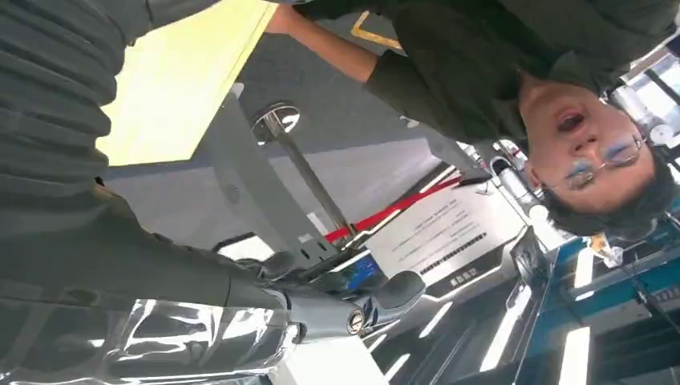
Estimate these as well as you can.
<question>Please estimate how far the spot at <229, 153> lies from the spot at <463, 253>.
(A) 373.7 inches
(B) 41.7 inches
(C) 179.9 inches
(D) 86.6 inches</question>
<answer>C</answer>
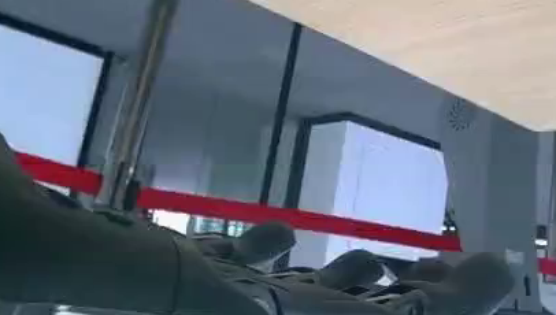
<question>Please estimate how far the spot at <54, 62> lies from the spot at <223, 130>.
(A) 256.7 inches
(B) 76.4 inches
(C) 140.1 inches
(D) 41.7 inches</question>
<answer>D</answer>
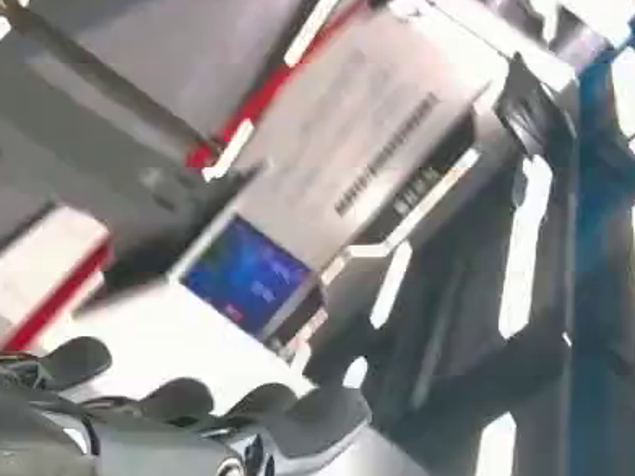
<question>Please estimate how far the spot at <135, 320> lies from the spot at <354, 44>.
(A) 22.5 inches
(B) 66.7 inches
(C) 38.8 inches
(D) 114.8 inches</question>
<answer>D</answer>
